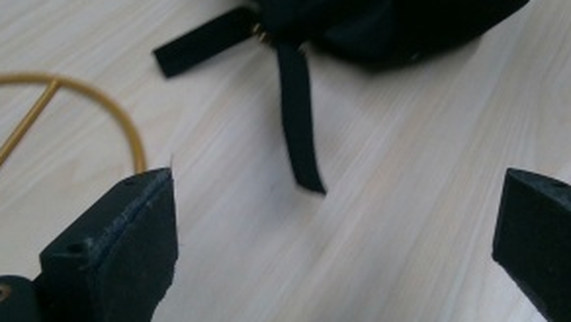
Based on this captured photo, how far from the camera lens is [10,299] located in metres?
0.06

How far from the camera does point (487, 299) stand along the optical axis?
0.16 metres

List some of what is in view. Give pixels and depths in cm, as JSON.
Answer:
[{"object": "straps", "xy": [300, 116], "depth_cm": 17.2}]

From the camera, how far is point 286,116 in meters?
0.17

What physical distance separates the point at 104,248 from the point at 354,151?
148 mm

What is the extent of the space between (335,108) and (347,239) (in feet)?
0.23

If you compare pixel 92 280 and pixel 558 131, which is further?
pixel 558 131

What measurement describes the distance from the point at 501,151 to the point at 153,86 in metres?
0.18

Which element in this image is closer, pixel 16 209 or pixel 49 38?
pixel 16 209

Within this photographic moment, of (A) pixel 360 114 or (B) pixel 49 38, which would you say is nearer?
(A) pixel 360 114

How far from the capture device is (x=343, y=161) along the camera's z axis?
0.649 feet

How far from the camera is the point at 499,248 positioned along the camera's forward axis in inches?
3.67

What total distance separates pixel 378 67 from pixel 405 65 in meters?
0.01

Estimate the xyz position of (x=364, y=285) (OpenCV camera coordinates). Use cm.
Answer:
(3.1, 4.9, 16.5)

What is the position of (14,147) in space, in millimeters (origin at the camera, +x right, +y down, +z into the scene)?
(-131, -7, 209)

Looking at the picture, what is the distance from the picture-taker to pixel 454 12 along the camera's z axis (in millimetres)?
200

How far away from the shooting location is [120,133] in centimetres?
21.1

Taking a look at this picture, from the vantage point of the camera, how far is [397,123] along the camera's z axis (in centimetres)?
20.8
